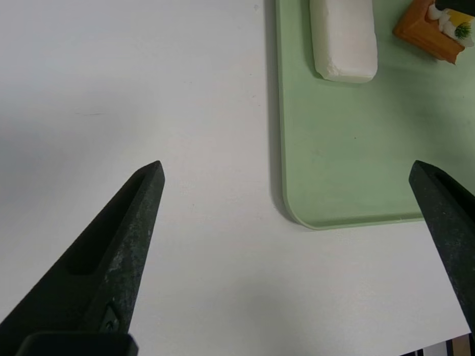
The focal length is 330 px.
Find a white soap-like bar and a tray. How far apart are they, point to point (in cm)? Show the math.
White soap-like bar: at (344, 39), depth ≈ 29.4 cm
Tray: at (436, 112), depth ≈ 37.7 cm
Gap across the image ≈ 13.8 cm
Depth gap = 37.7 − 29.4 = 8.3 cm
Total distance = √(gap across the image² + depth gap²) = √(13.8² + 8.3²) = 16.1 cm
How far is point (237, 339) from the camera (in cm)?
27.4
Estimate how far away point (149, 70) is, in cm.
25.4
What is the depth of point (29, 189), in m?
0.220
